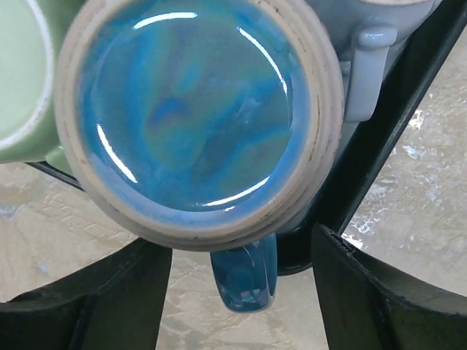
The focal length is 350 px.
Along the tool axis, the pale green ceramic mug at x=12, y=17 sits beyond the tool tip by 37 mm.
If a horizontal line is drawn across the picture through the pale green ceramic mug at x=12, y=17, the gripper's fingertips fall below it.
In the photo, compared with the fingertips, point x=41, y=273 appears lower.
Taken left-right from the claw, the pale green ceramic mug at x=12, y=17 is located 76 mm to the left.
